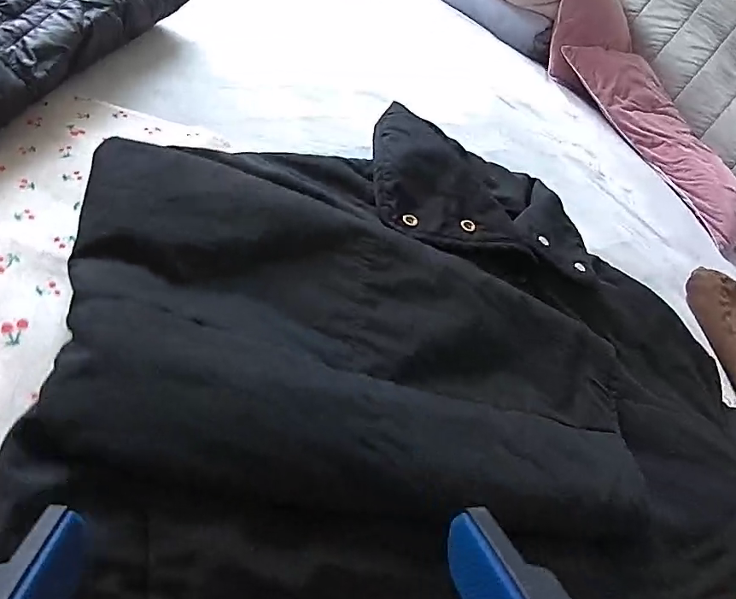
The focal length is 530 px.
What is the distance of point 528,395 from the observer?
0.323 m

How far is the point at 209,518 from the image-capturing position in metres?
0.177

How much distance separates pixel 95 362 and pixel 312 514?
4.00 inches

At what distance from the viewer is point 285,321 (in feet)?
0.826

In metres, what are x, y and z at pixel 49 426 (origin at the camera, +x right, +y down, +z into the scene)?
(-0.108, 0.041, 0.153)

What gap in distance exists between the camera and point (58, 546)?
8.3 centimetres

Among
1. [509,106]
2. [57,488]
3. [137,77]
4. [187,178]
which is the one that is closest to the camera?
[57,488]

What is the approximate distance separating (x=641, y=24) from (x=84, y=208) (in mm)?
1769

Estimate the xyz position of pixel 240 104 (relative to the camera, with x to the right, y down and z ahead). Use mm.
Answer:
(-100, -167, 417)

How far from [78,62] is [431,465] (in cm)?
36.9

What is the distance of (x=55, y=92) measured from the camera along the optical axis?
1.057 ft

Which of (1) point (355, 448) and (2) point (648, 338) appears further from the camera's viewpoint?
(2) point (648, 338)

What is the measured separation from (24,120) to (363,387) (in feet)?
0.933

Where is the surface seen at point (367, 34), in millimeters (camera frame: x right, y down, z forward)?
(16, -412, 751)

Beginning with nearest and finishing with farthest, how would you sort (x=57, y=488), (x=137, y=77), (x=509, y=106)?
(x=57, y=488) < (x=137, y=77) < (x=509, y=106)

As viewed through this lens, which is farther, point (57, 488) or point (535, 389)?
point (535, 389)

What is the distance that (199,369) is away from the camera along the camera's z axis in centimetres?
18.0

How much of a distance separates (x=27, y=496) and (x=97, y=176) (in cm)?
17.7

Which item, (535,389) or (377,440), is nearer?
(377,440)

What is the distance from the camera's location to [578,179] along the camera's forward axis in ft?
2.464

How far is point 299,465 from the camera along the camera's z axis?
0.183 metres

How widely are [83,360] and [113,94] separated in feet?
0.888

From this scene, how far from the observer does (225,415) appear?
17.6 cm
